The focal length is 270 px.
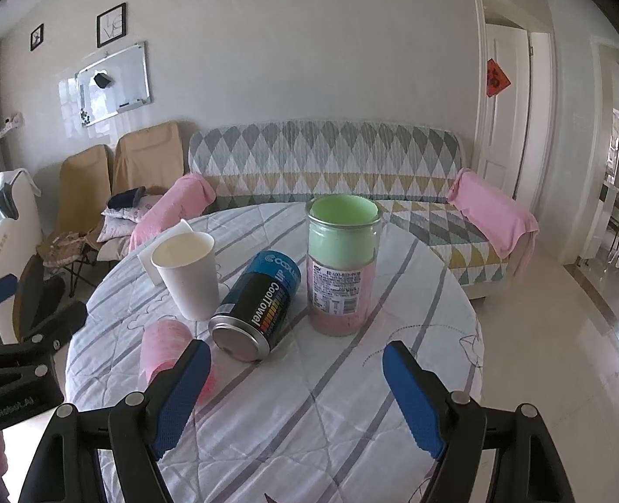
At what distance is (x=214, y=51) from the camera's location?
1128 millimetres

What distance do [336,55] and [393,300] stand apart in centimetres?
147.0

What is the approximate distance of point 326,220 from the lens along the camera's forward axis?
229mm

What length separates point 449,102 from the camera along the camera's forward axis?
137.5 cm

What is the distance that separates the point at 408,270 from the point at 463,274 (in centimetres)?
86.7

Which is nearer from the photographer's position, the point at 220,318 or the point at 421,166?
the point at 220,318

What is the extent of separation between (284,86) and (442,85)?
97.8 centimetres

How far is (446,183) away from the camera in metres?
1.415

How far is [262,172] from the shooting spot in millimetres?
1341

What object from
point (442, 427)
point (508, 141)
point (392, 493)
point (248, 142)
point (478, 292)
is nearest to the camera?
point (442, 427)

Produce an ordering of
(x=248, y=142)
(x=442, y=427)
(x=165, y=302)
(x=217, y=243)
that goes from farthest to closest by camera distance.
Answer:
(x=248, y=142), (x=217, y=243), (x=165, y=302), (x=442, y=427)

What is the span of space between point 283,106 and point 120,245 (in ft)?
3.755

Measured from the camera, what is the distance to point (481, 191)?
119.6 cm

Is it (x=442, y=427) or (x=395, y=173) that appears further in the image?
(x=395, y=173)

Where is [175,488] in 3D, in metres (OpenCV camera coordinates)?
(-0.104, 0.183, 0.128)

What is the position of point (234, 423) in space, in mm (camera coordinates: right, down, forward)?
(-63, 144, 187)

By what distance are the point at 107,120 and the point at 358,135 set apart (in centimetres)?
157.7

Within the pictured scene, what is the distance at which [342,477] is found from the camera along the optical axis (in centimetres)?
14.8

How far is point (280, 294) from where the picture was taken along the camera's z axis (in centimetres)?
26.4

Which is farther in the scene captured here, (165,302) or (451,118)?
(451,118)

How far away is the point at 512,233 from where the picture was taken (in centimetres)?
98.0

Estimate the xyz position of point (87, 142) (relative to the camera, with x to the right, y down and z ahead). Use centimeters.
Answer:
(-150.0, -79.9, 126.7)

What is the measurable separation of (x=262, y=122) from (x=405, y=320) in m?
1.422
